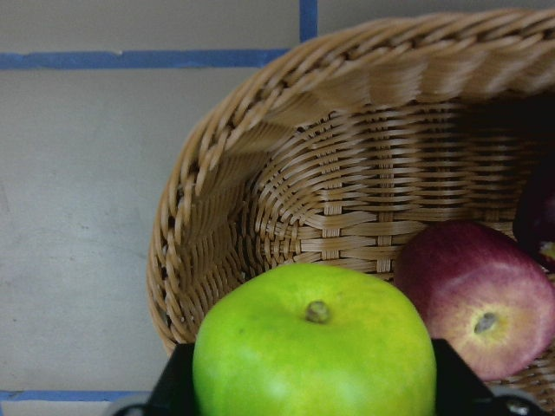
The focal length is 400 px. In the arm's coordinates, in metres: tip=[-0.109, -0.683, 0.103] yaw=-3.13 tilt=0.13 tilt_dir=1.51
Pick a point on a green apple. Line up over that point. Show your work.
Green apple: pixel (318, 340)
Spot straight below the gripper: (299, 263)
Offset right in the picture ≈ 0.000 m
Offset up in the picture ≈ 0.027 m, ignoring height (the point only appears below the landing spot because of the viewpoint)
Picture right, in the arm's axes = (cos(yaw), sin(yaw)) = (cos(-3.13), sin(-3.13)) = (-1.000, -0.012)
Picture up, in the arm's axes = (-sin(yaw), cos(yaw)) = (0.012, -1.000)
Move = offset right · picture right + offset up · picture up = 0.000 · (-1.000, -0.012) + 0.027 · (0.012, -1.000) = (0.000, -0.027) m
Goal = tip + move = (-0.109, -0.683) + (0.000, -0.027) = (-0.109, -0.710) m
Distance to move = √(0.000² + (-0.027)²) = 0.027 m
Already lined up (within 0.02 m)? 0.027 ≥ 0.02, so no
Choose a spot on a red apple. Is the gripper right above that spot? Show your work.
Red apple: pixel (480, 294)
Spot straight below the gripper: (299, 263)
Offset right in the picture ≈ 0.081 m
Offset up in the picture ≈ 0.008 m, ignoring height (the point only appears below the landing spot because of the viewpoint)
Picture right, in the arm's axes = (cos(yaw), sin(yaw)) = (cos(-3.13), sin(-3.13)) = (-1.000, -0.012)
Picture up, in the arm's axes = (-sin(yaw), cos(yaw)) = (0.012, -1.000)
Move = offset right · picture right + offset up · picture up = 0.081 · (-1.000, -0.012) + 0.008 · (0.012, -1.000) = (-0.081, -0.009) m
Goal = tip + move = (-0.109, -0.683) + (-0.081, -0.009) = (-0.190, -0.692) m
Distance to move = √((-0.081)² + (-0.009)²) = 0.081 m
Lined up (within 0.02 m)? 0.081 ≥ 0.02, so no
